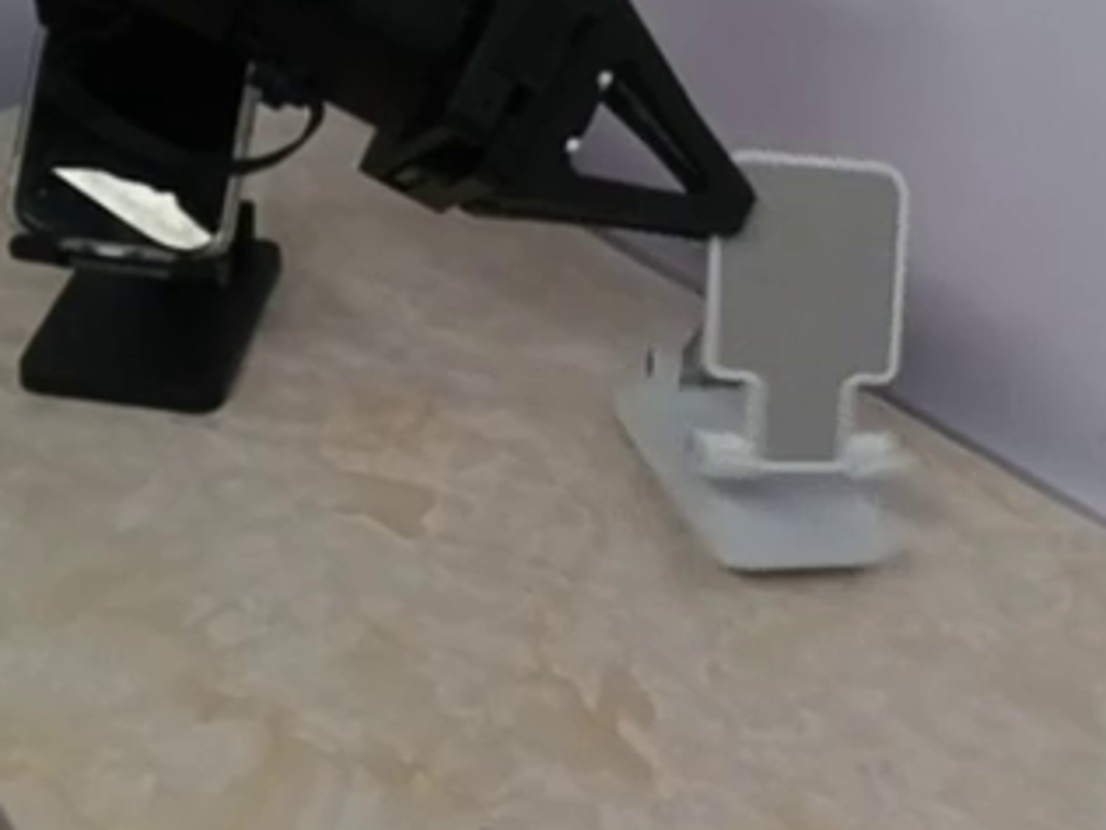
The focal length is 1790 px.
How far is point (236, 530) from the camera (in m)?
0.536
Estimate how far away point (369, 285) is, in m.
0.667
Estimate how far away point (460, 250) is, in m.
0.697
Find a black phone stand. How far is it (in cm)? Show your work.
Position in the image: (145, 337)
Edges: (47, 319), (264, 307)
Size in pixels = sqrt((264 - 47)**2 + (319 - 307)**2) = 217 px
True size ~ 7.7 cm
Distance = focal length * true size / size in pixels = 1790 * 7.7 / 217 = 63.5 cm
